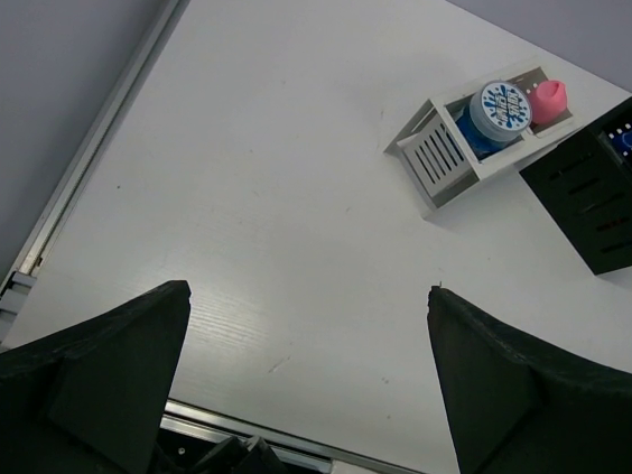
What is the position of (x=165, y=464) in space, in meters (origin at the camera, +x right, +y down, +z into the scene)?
(-0.145, 0.219, 0.420)

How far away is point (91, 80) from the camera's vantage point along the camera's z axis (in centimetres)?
52.1

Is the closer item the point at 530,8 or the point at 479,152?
the point at 479,152

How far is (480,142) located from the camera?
0.470 meters

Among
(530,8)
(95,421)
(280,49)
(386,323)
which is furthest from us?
(530,8)

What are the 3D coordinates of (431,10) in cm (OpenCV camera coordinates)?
(18.7, -36.4, 70.6)

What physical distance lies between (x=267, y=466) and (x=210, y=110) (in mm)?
412

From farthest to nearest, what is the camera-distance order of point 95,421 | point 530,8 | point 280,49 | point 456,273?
point 530,8
point 280,49
point 456,273
point 95,421

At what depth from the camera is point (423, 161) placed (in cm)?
55.0

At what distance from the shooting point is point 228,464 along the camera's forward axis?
324 mm

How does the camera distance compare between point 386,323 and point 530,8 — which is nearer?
point 386,323

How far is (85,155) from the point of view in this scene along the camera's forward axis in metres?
0.504

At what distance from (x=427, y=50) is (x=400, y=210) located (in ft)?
0.906

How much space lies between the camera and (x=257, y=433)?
0.454m

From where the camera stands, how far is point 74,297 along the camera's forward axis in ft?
1.482

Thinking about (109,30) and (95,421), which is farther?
(109,30)

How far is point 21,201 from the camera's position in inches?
17.93

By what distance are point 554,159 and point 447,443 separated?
15.48 inches

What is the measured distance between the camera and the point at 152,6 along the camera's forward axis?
0.591 m

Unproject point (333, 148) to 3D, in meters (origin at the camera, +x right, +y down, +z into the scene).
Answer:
(0.023, -0.116, 0.580)

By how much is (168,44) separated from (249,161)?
189mm

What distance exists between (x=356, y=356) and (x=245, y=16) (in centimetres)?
47.8

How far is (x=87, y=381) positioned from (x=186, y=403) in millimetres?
397
